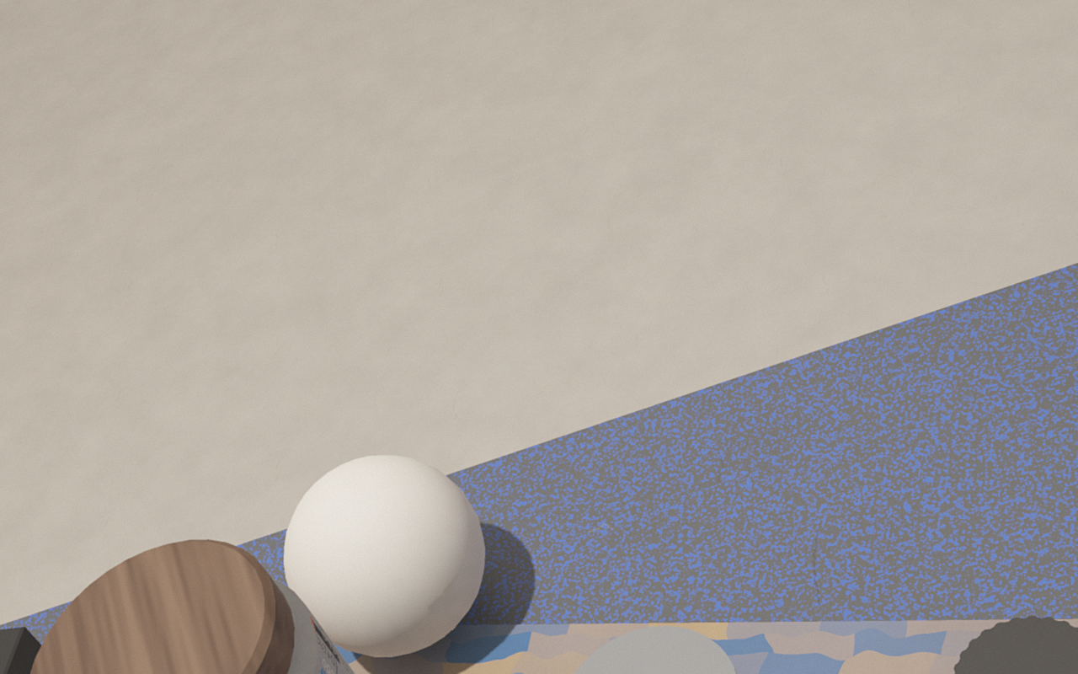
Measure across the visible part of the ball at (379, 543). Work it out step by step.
Real span ≈ 6.5 cm
Endpoints: (325, 475), (449, 631)
Apparent span = √((449 - 325)² + (631 - 475)²) = 199 px
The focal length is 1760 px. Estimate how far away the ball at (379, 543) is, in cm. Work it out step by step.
Depth = focal length · real span / apparent span = 1760 · 6.5 / 199 = 57.5 cm
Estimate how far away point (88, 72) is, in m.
2.49
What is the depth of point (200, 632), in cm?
43.3
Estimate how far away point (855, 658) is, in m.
0.54
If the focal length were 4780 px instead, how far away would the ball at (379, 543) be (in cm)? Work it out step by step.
Depth = focal length · real span / apparent span = 4780 · 6.5 / 199 = 156.1 cm
